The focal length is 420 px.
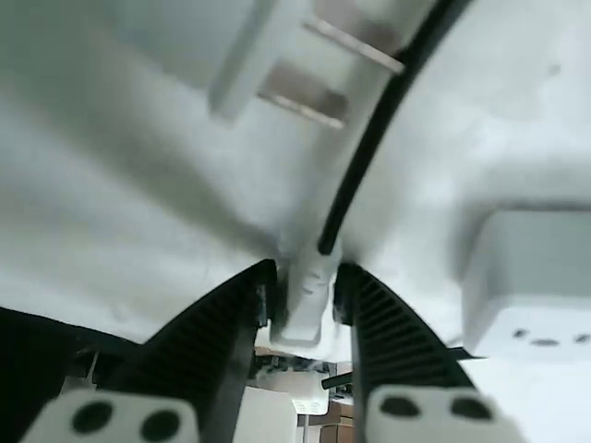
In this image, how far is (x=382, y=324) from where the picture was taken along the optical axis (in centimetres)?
9.9

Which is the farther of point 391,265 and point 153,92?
point 391,265

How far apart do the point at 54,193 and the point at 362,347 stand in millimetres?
83

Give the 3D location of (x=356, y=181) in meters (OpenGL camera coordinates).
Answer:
(0.010, 0.008, -0.082)

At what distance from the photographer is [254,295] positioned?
0.11m

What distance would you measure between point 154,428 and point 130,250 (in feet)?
0.23

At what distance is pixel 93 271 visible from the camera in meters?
0.15

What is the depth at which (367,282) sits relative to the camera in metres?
0.11

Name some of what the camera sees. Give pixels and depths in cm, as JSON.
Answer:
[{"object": "held plug", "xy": [305, 300], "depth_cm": 11.4}, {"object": "outlet socket", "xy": [526, 278], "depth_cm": 8.0}]

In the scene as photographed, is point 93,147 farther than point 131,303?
No

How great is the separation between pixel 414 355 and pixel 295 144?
5.2cm

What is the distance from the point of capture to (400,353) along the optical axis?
0.299 feet

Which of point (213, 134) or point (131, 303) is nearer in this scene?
point (213, 134)

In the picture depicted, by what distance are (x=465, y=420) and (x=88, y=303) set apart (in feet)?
0.54

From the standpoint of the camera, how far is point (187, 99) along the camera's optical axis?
70 millimetres

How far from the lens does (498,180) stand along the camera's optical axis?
0.08m

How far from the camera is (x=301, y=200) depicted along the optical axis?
9.3 centimetres

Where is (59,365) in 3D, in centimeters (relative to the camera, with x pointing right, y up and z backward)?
(-13.4, -7.9, -22.8)
